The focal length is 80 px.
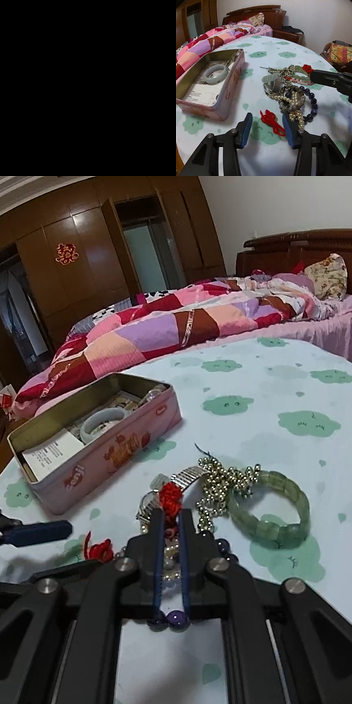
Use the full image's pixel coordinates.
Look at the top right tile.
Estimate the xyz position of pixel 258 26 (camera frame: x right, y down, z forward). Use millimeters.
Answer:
(-122, -1220, 1312)

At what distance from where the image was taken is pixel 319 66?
0.244 meters

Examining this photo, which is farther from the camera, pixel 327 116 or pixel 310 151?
pixel 327 116

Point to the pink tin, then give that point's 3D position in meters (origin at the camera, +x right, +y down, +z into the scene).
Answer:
[230,86], at (-0.063, -0.003, 0.152)

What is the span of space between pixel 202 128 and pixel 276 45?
0.395 m

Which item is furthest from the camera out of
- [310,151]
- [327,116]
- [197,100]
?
[197,100]

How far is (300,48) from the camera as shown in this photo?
13.07 inches

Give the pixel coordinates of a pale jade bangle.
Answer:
(216, 76)

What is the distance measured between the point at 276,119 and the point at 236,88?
0.110m

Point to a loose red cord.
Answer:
[273, 121]

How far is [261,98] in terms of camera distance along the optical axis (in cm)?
16.4

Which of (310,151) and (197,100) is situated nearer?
(310,151)

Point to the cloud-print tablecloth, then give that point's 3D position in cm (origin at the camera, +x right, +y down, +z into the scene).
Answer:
(279, 44), at (7.2, -20.3, 34.9)

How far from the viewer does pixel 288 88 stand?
6.79 inches

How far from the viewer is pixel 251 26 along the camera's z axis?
1084 millimetres

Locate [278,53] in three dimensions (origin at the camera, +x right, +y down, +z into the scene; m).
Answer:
(0.055, -0.132, 0.294)

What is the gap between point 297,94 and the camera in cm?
14.9

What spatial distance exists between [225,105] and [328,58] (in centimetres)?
115.1

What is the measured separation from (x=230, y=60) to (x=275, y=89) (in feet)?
0.615

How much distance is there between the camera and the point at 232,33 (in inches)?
36.98

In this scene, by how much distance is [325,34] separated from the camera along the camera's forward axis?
43.00 inches
